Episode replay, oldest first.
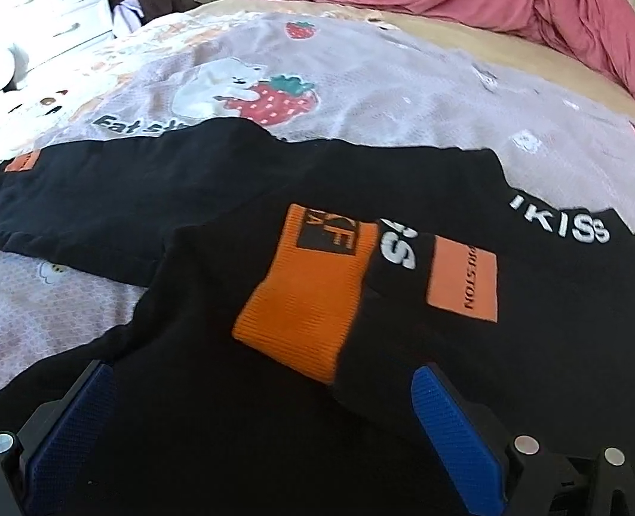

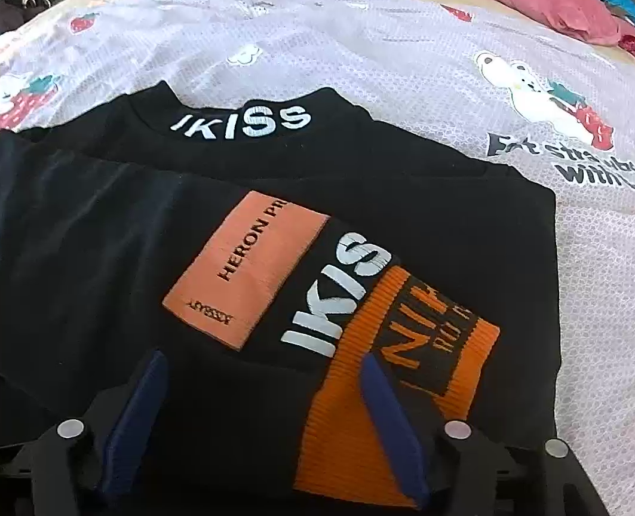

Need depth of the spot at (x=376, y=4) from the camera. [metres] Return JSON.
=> {"value_m": 0.415}
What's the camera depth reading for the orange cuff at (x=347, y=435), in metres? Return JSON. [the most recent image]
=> {"value_m": 0.101}
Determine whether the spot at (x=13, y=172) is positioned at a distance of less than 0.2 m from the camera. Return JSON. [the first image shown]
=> {"value": false}
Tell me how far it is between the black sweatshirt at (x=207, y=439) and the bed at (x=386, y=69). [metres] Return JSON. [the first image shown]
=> {"value_m": 0.421}
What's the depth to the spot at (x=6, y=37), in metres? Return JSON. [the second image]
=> {"value_m": 0.536}
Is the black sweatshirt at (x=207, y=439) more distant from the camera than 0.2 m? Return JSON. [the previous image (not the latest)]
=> {"value": false}
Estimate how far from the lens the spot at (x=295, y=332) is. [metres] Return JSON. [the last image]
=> {"value_m": 0.129}
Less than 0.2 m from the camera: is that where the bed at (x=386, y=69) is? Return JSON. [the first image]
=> {"value": false}
